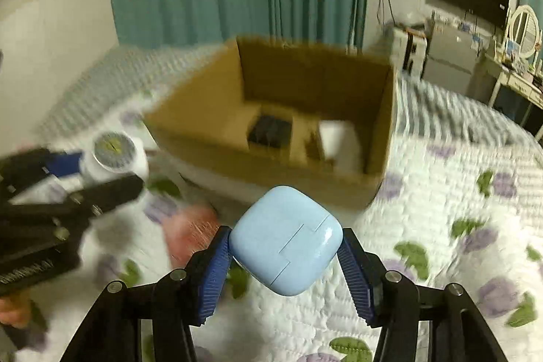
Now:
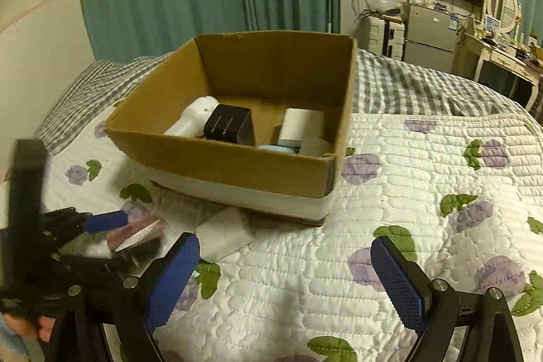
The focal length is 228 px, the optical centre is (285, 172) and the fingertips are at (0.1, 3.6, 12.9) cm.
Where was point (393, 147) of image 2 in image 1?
[415, 169]
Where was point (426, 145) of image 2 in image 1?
[445, 170]
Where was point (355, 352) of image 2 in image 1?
[371, 352]
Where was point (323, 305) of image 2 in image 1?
[346, 309]
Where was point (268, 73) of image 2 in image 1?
[306, 86]
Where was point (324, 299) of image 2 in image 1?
[347, 304]
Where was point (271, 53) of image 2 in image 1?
[313, 67]
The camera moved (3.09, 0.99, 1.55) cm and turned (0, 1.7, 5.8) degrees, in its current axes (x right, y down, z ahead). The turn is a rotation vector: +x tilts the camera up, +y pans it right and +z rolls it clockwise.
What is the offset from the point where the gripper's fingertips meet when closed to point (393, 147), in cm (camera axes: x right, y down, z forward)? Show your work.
Match in image 1: (415, 169)
Lens distortion: too large to triangulate
Estimated depth ≈ 24.7 cm
Right of the camera ≈ 12.7 cm
Down from the camera ≈ -2.9 cm
From the fingertips = (right, down, depth) - fingertips = (12.7, -2.9, 24.7) - (0.1, 3.6, 12.9) = (12.6, -6.5, 11.8) cm
Between the fingers? no
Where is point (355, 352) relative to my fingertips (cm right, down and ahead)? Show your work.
Match in image 1: (371, 352)
Lens distortion: too large to triangulate
Estimated depth ≈ 12.4 cm
Right of the camera ≈ 5.2 cm
Down from the camera ≈ 13.5 cm
From the fingertips = (right, down, depth) - fingertips = (5.2, 13.5, 12.4) - (0.1, 3.6, 12.9) = (5.1, 9.9, -0.5) cm
Between the fingers? no
